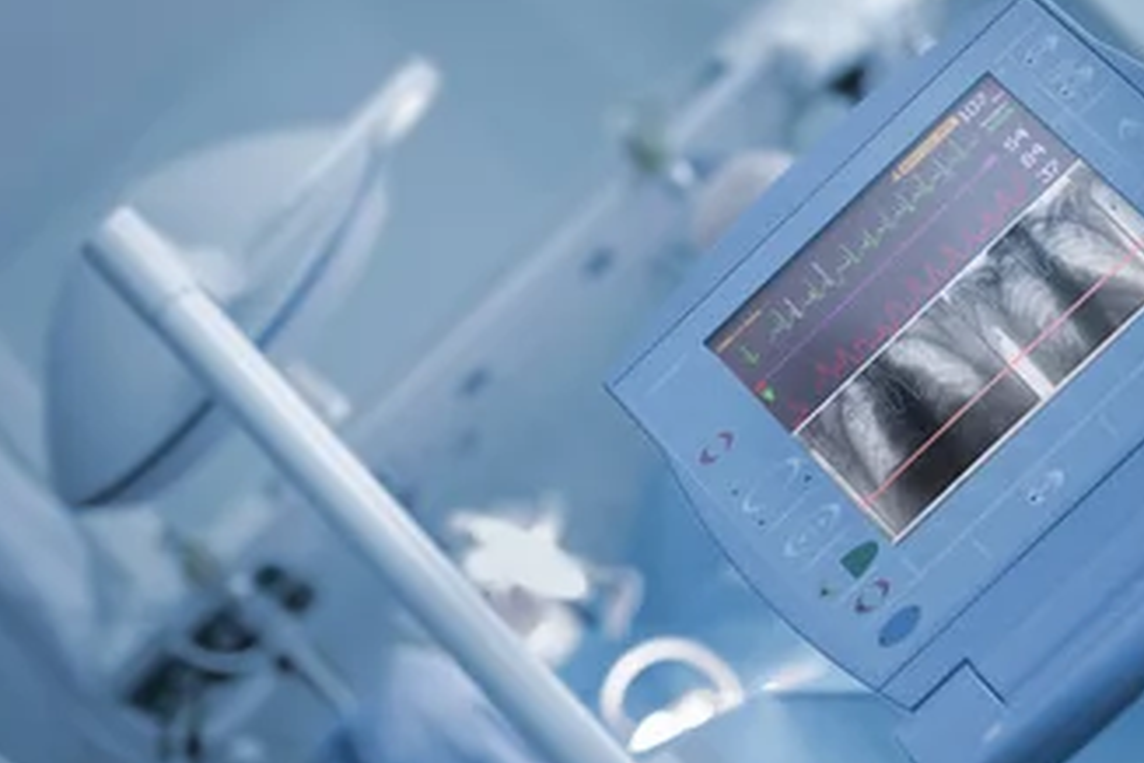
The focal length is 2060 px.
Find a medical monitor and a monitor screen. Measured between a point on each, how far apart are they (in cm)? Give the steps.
Medical monitor: at (995, 369), depth ≈ 96.5 cm
Monitor screen: at (946, 306), depth ≈ 97.8 cm
Offset in the image plane ≈ 3.8 cm
Depth offset = 97.8 - 96.5 = 1.3 cm
Distance = √(offset in the image plane² + depth offset²) = √(3.8² + 1.3²) = 4.0 cm
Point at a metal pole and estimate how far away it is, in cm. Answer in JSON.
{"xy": [351, 502], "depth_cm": 119.3}
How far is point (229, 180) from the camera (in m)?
1.396
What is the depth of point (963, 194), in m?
0.988
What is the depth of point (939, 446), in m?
0.960
